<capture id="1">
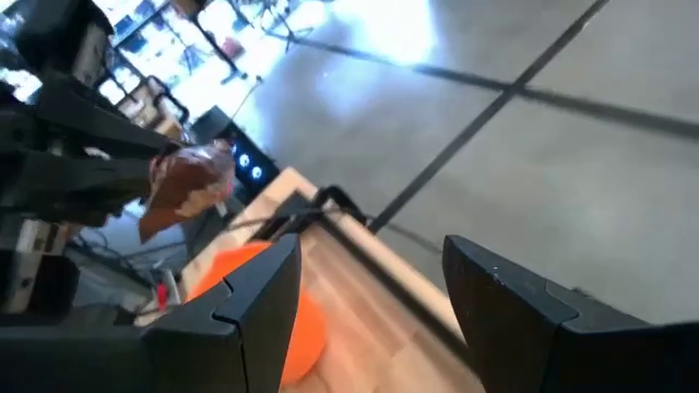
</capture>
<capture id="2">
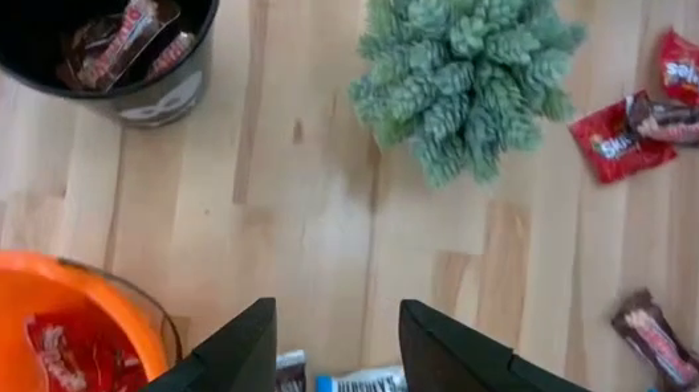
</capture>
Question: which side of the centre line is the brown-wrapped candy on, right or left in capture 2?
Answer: right

